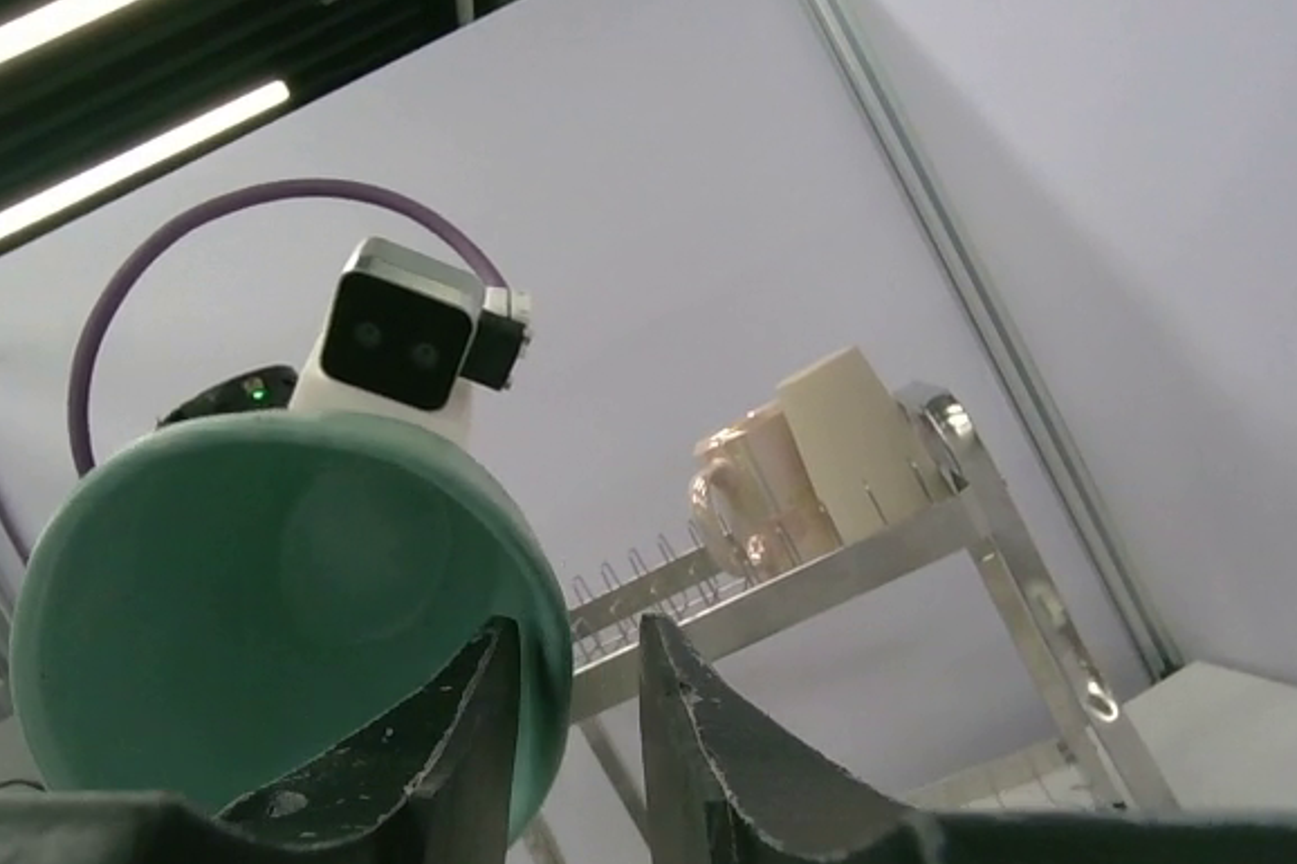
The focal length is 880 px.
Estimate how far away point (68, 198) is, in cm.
276.1
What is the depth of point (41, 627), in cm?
13.9
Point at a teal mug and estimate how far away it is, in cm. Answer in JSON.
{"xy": [254, 580], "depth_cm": 18.0}
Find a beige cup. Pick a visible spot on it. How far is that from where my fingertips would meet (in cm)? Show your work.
Where the fingertips would meet: pixel (579, 629), depth ≈ 14.9 cm
Beige cup: pixel (874, 474), depth ≈ 56.5 cm
Ahead = object depth − fingertip depth = 56.5 − 14.9 = 41.6 cm
Right of the fingertips ≈ 17.9 cm
Down from the fingertips ≈ -4.3 cm
Total distance = √(ahead² + right² + down²) = √(41.6² + 17.9² + (-4.3)²) = 45.5 cm
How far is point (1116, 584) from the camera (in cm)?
92.9
